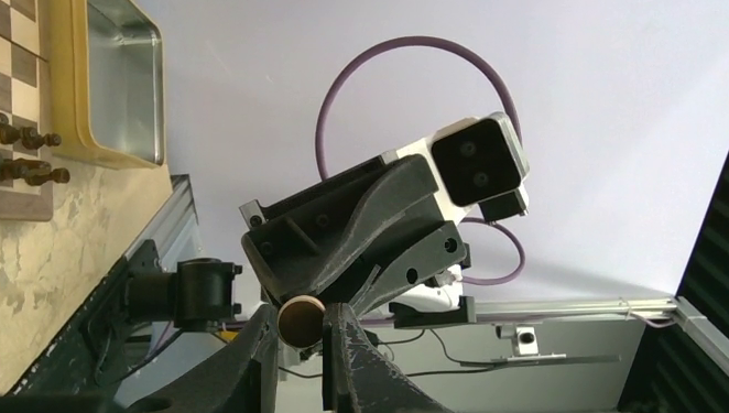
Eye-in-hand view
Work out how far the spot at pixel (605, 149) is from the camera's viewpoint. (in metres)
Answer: About 0.819 m.
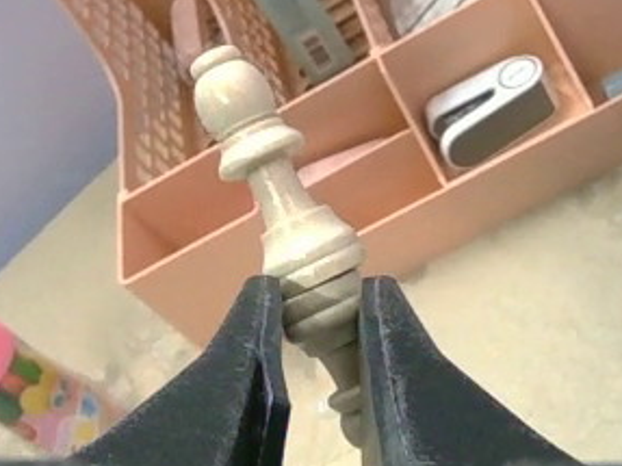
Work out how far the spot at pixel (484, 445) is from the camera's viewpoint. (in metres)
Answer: About 0.082 m.
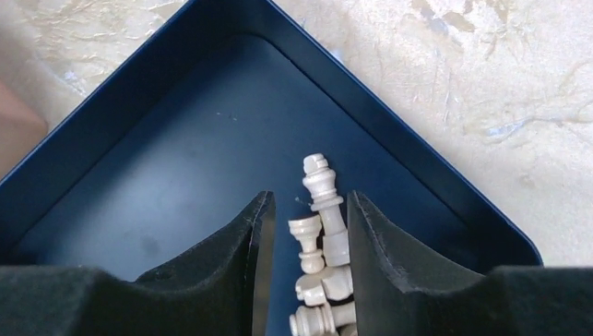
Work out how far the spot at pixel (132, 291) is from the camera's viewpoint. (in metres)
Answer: About 0.041 m.
